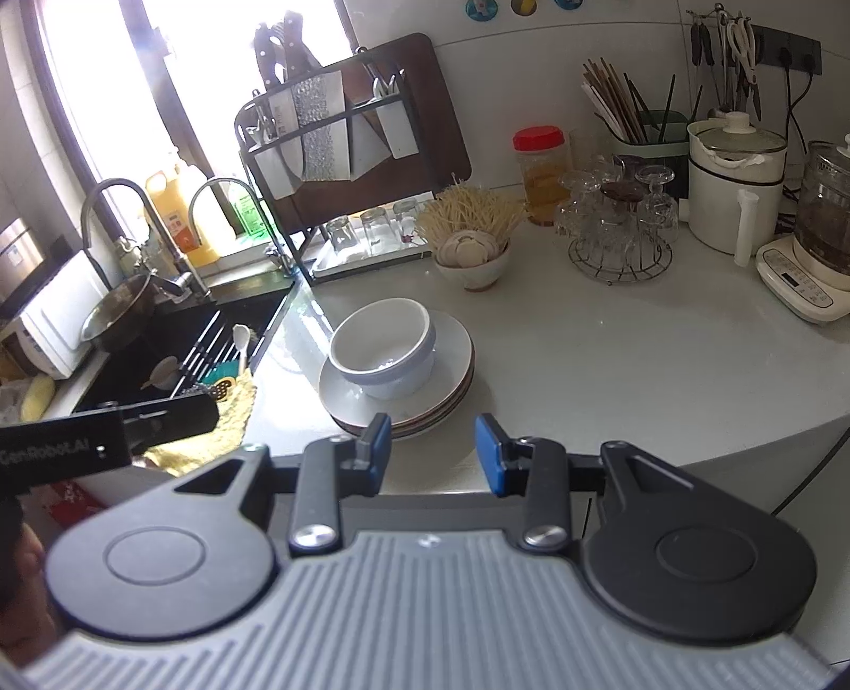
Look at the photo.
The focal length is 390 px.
Which half of the photo could you skip when looking for the kettle, right or left?
left
In Hebrew reading order, which of the kettle or the red-lidded jar would be read first?
the kettle
Would a camera move just long enough to touch the kettle be too short to touch the red-lidded jar?
yes
